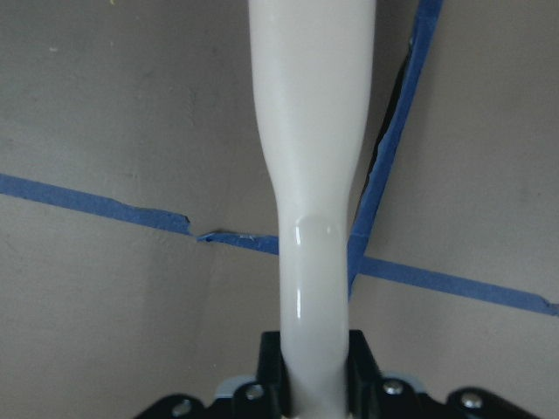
the spot at 112,61 camera range	17.9 cm
estimated 3D distance, the spot at 25,148 to the spot at 112,61	5.9 cm
farther from lens, the spot at 132,81 or the spot at 283,167	the spot at 132,81
the spot at 22,201 depth from viewpoint	19.7 cm
the spot at 420,223 distance from viewpoint	20.0 cm
line length the spot at 22,201 to the spot at 36,80	5.8 cm
true distance the spot at 420,223 to the spot at 132,81	15.1 cm
